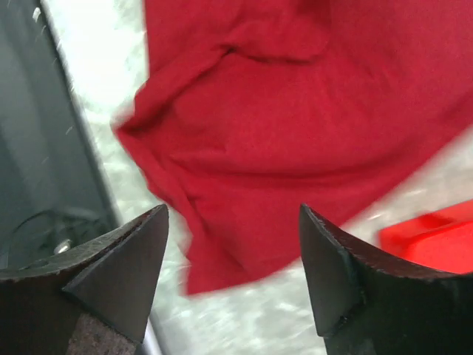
### side-to-side offset of the fabric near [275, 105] from fingertips
right by 3.9 centimeters

### How far forward until the jaws are level with the fabric?
17.4 centimeters

